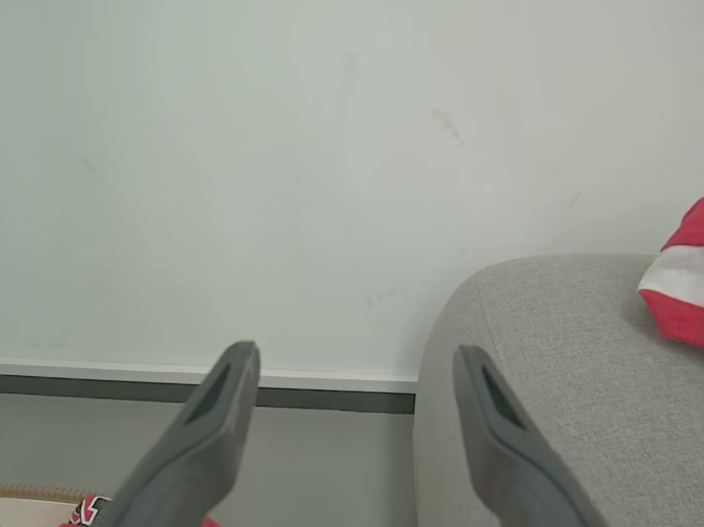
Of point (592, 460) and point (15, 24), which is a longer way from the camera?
point (15, 24)

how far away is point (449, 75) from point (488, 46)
4.7 centimeters

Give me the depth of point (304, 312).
68.7 centimeters

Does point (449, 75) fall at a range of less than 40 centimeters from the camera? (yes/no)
no

